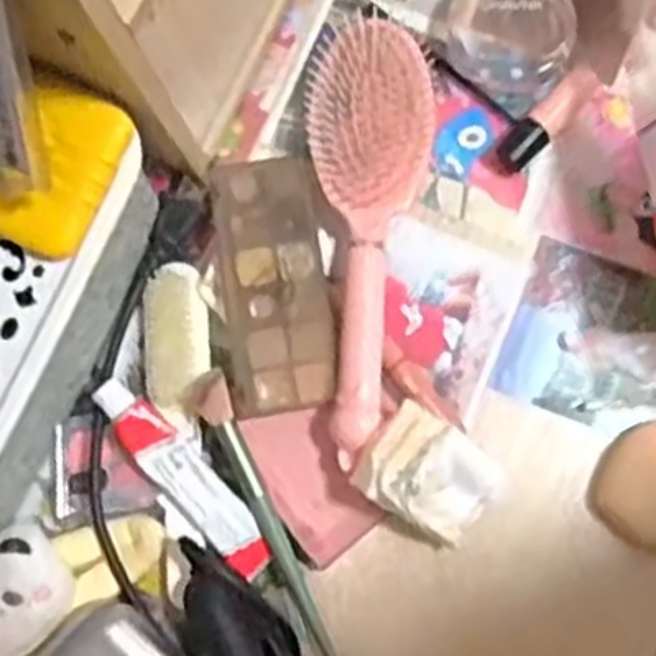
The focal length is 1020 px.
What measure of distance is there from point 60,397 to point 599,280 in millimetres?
278

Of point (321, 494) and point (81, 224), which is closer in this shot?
point (81, 224)

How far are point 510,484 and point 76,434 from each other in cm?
21.9

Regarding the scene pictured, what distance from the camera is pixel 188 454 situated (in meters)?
0.506

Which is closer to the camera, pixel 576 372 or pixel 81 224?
pixel 81 224

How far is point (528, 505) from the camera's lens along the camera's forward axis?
0.515 meters

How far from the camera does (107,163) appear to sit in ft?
1.421

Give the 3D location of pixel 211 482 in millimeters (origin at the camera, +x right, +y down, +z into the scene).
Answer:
(-56, 74, 506)

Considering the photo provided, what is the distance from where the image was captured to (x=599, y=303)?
525mm

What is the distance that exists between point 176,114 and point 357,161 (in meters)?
0.092

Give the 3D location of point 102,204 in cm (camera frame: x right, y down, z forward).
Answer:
(-9.6, -5.3, 43.9)

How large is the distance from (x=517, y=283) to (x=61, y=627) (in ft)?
0.900

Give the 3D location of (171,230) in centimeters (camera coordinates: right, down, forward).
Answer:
(-8.0, -5.0, 52.6)

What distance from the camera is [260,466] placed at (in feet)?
1.671

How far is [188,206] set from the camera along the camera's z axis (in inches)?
20.58

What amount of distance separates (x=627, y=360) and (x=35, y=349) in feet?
0.947

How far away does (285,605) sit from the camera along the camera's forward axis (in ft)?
1.674

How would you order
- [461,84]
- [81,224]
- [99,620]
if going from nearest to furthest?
1. [81,224]
2. [99,620]
3. [461,84]

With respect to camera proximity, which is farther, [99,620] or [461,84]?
[461,84]

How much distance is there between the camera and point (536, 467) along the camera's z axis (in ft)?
1.694

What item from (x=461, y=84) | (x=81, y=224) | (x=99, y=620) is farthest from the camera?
(x=461, y=84)

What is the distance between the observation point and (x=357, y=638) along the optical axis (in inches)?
20.05

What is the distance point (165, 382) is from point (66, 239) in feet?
0.338
